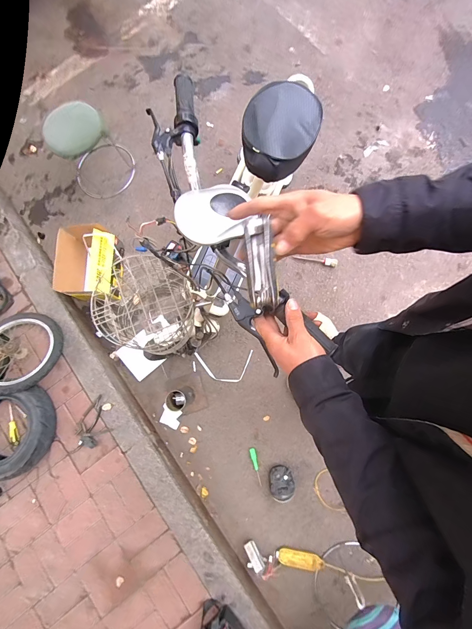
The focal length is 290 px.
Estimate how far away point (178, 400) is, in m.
1.268
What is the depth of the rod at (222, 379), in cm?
143.2
